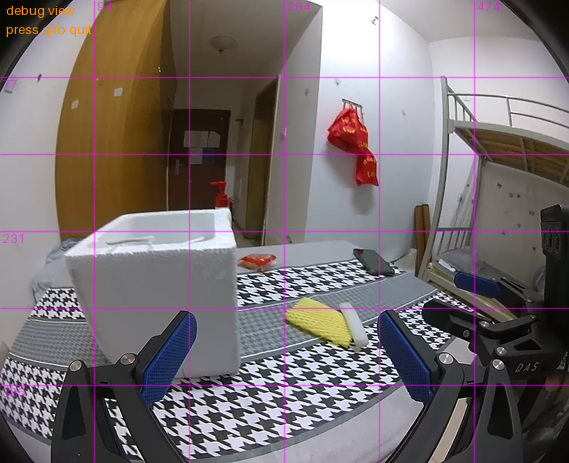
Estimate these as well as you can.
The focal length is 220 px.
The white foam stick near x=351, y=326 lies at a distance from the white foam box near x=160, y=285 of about 0.26 metres.
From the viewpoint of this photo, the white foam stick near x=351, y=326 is 0.30 metres away.
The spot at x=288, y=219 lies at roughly 1.81 metres from the camera.
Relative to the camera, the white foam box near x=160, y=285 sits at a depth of 0.16 metres.
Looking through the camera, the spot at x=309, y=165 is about 1.46 metres away.
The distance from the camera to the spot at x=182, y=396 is 0.18 metres.
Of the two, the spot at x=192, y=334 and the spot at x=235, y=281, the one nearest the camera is the spot at x=192, y=334.
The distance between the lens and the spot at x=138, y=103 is 1.06 metres.
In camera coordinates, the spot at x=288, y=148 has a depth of 1.73 metres.
